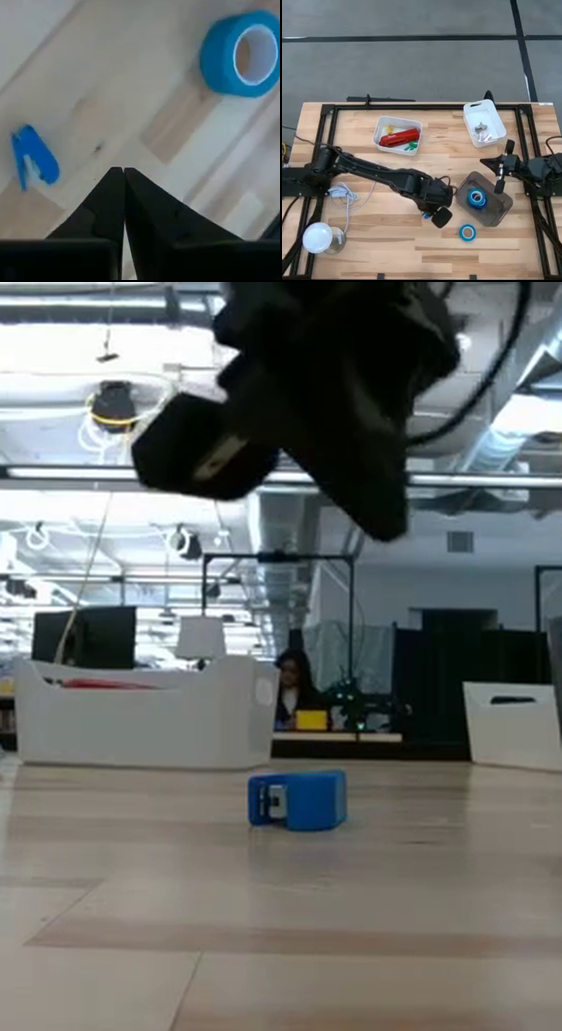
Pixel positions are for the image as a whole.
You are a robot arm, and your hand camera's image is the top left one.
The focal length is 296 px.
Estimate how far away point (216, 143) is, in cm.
24.9
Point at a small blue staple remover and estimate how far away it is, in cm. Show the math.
Pixel: (32, 158)
Opposite edges: (27, 124), (40, 179)
Size in the image = √((40 - 27)² + (179 - 124)²) = 57 px
Physical size ≈ 3.6 cm
Depth = focal length × physical size / size in the image = 296 × 3.6 / 57 = 18.7 cm
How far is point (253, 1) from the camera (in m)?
0.232
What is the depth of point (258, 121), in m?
0.259
